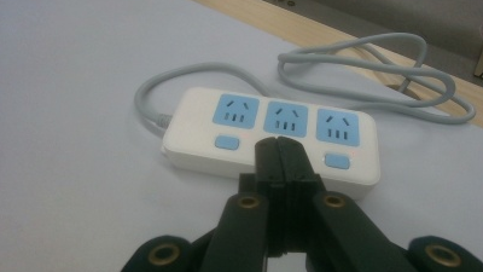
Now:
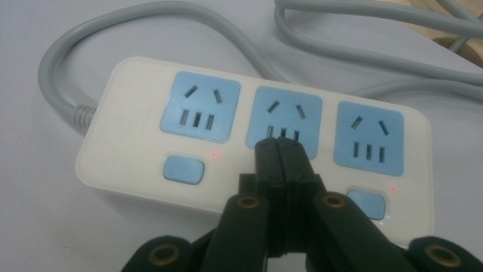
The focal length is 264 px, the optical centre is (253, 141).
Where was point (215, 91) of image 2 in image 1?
[244, 103]
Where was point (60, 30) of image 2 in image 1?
[144, 79]
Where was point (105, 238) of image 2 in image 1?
[171, 194]
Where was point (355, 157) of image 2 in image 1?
[329, 136]
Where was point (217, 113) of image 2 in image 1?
[246, 114]
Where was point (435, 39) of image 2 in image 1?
[386, 85]
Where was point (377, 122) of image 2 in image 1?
[341, 119]
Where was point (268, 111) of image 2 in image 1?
[276, 113]
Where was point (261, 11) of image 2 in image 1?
[269, 68]
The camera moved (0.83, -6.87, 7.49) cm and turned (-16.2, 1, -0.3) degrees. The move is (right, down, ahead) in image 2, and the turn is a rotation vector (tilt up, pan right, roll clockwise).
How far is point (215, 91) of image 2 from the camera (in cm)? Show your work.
In image 1: (244, 103)
Lens distortion: small
With the camera's turn undone = (244, 103) rotated by (16.2, -1, 0.3) degrees = (239, 21)
Shift in y = 21 - 91 = -70 px
Pixels from centre = 21 - 141 = -120 px
Depth = (focal length · move down - pixels from centre · move ahead) / shift = (264 · (-6.87) - (-120) · 7.49) / (-70) = (-1813.68 - (-898.8)) / (-70) = -914.88 / (-70) = 13.1 cm
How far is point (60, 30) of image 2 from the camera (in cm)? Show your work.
In image 1: (144, 79)
Lens distortion: small
With the camera's turn undone = (144, 79) rotated by (16.2, -1, 0.3) degrees = (126, -9)
Shift in x = 126 - 60 = 66 px
Pixels from centre = 126 - 253 = -127 px
Depth = (focal length · move right - pixels from centre · move ahead) / shift = (264 · 0.83 - (-127) · 7.49) / 66 = (219.12 - (-951.23)) / 66 = 1170.35 / 66 = 17.7 cm
